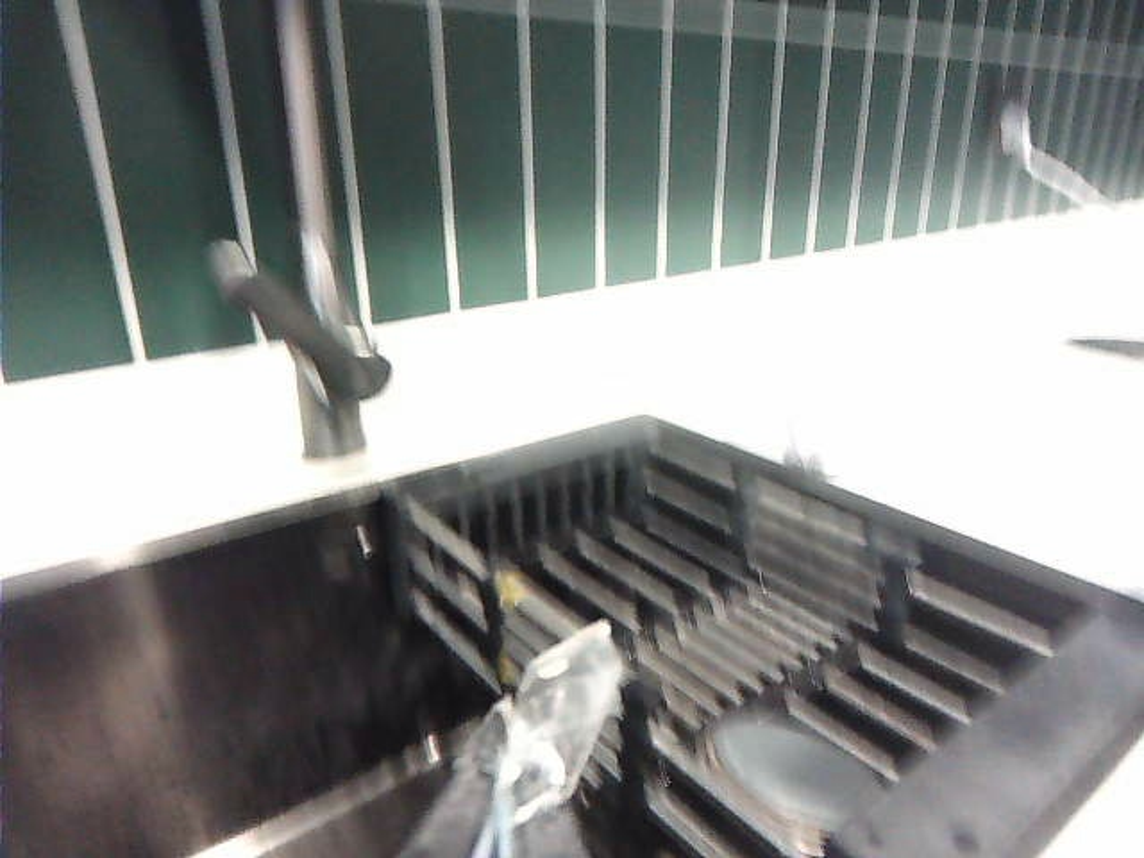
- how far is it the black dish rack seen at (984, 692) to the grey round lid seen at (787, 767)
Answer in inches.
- The distance is about 5.0 in.
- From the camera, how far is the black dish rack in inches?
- It's about 16.0 in away.
